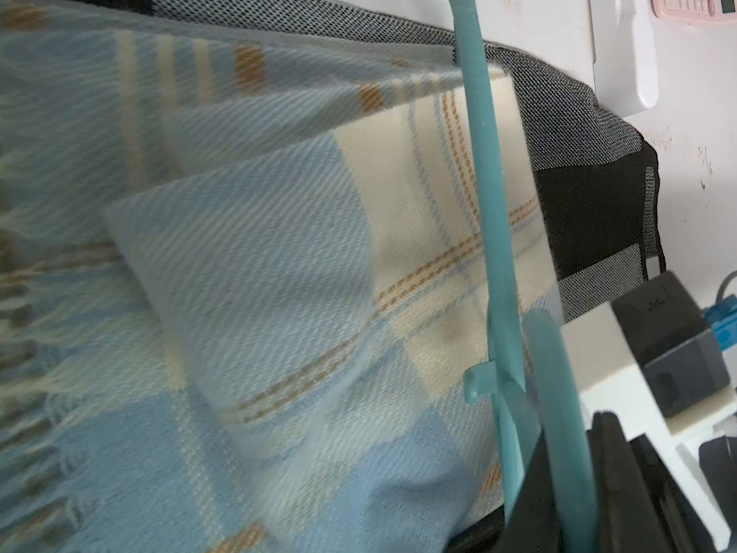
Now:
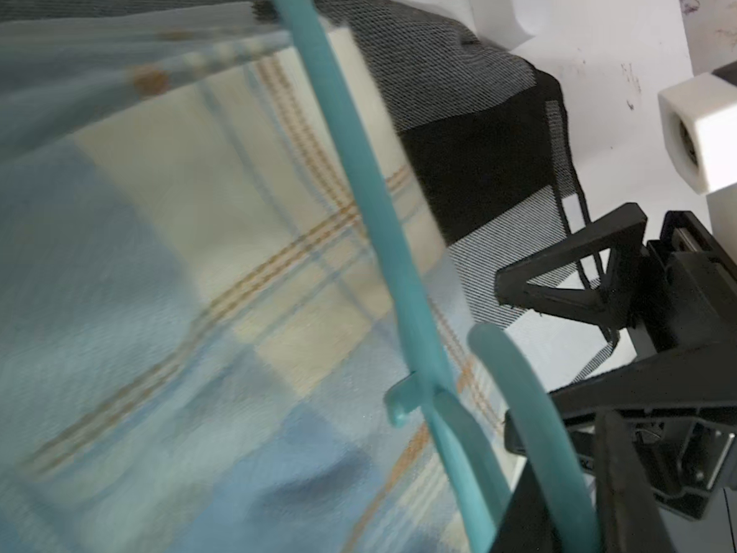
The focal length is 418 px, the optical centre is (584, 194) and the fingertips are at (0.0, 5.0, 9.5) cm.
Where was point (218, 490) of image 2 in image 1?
[353, 472]
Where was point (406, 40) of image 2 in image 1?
[553, 95]
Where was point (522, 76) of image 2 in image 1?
[632, 140]
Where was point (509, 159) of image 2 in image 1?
[611, 212]
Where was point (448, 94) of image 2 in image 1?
[576, 146]
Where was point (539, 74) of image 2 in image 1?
[643, 142]
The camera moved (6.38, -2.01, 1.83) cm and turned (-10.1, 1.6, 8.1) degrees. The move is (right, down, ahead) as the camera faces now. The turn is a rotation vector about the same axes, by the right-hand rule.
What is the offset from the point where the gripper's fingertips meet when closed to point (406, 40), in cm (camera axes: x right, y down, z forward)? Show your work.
Same point in image 1: (553, 95)
Lens distortion: small
With the camera's turn undone = (553, 95) rotated by (10.1, -1.6, -8.1) degrees = (519, 19)
Disparity in x = 519 - 406 = 113 px
Pixels from centre = 519 - 584 = -65 px
Depth = (focal length * move right - pixels from centre * move ahead) / disparity = (418 * 6.38 - (-65) * 1.83) / 113 = (2666.84 - (-118.95)) / 113 = 2785.79 / 113 = 24.7 cm
Right of the camera ≈ -10.5 cm
Down from the camera ≈ -8.5 cm
From the fingertips = (right, down, depth) - fingertips = (-10.5, -8.5, 24.7) - (0.0, 5.0, 9.5) = (-10.5, -13.5, 15.2) cm
Between the fingers? no
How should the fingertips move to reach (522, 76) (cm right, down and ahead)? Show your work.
Same point in image 1: (632, 140)
Lens distortion: small
With the camera's turn undone = (632, 140) rotated by (10.1, -1.6, -8.1) degrees = (608, 57)
Disparity in x = 608 - 522 = 86 px
Pixels from centre = 608 - 584 = 24 px
Depth = (focal length * move right - pixels from centre * move ahead) / disparity = (418 * 6.38 - 24 * 1.83) / 86 = (2666.84 - 43.92) / 86 = 2622.92 / 86 = 30.5 cm
Right of the camera ≈ -4.5 cm
Down from the camera ≈ -8.1 cm
From the fingertips = (right, down, depth) - fingertips = (-4.5, -8.1, 30.5) - (0.0, 5.0, 9.5) = (-4.5, -13.1, 21.0) cm
Between the fingers? no
